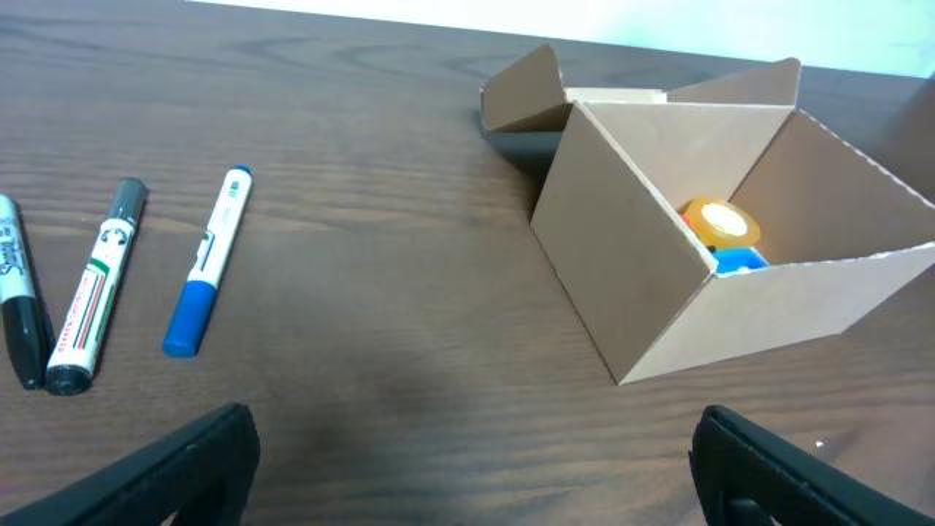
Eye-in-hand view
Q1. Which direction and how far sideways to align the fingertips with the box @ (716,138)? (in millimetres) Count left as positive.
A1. -179

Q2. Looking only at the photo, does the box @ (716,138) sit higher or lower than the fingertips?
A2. higher

